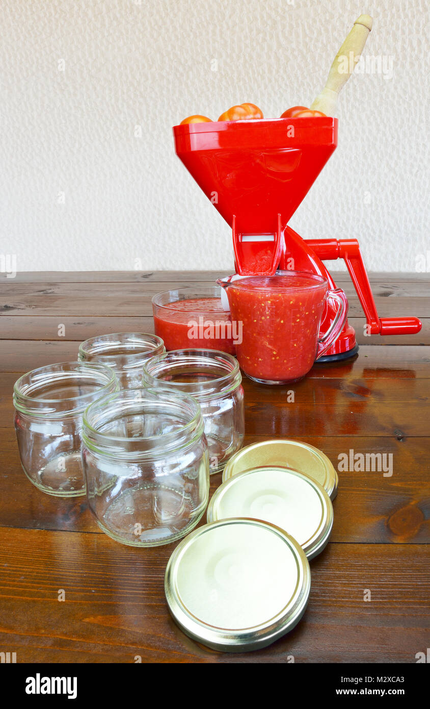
Work out how far the orange tomato at (x=242, y=112) is from the camera's viewpoint. Give it in inches.
Answer: 31.2 inches
Please check if the empty glass jar at (x=146, y=465)'s width goes beyond 2.9 inches. Return a boolean.
Answer: true
narrower than 2.4 inches, the gold metal lid at (x=237, y=584)? Return a boolean.
Answer: false
Which one's nearer, the empty glass jar at (x=146, y=465) or the red tomato at (x=301, y=112)?
Answer: the empty glass jar
Not the length, the width: how wide is the glass mug with tomato sauce (inches)?
Answer: 5.3 inches
